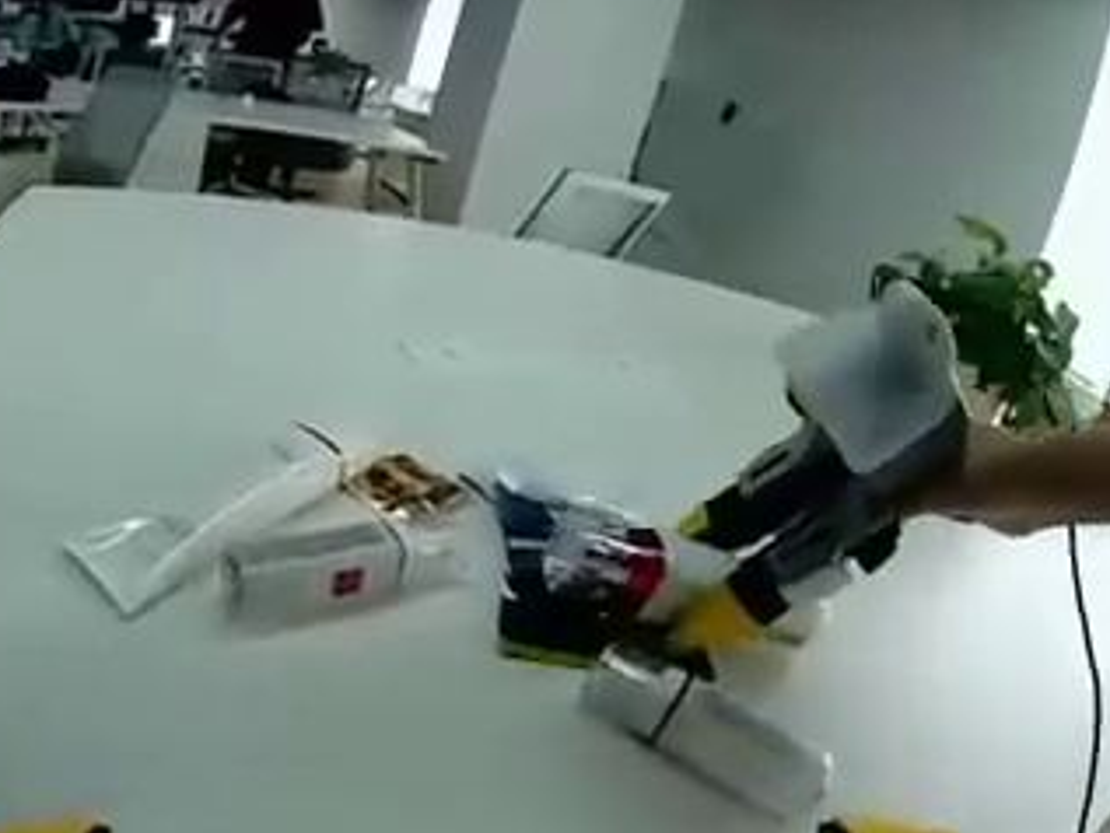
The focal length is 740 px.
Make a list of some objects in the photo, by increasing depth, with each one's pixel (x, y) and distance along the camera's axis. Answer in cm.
- white cylindrical bottle: [695, 722], 30.6 cm
- green potted plant: [1013, 341], 84.8 cm
- office chair: [583, 211], 138.2 cm
- office chair: [103, 148], 172.0 cm
- office chair: [239, 159], 318.9 cm

